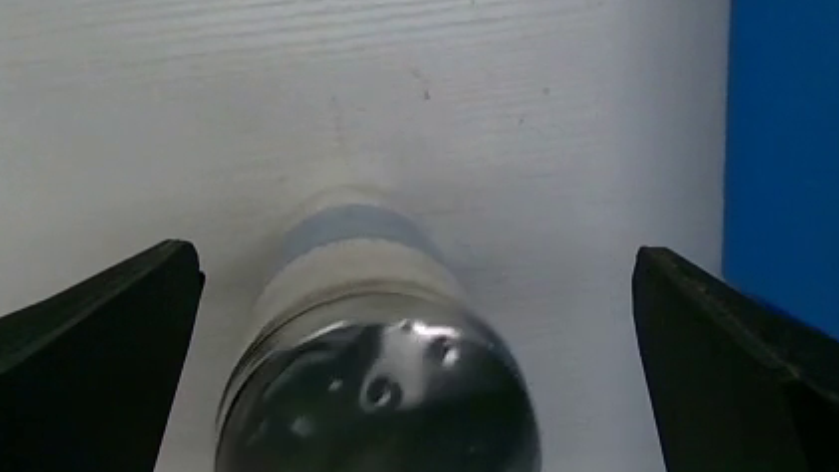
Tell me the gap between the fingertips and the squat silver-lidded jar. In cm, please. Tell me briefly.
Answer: My estimate: 3.5 cm.
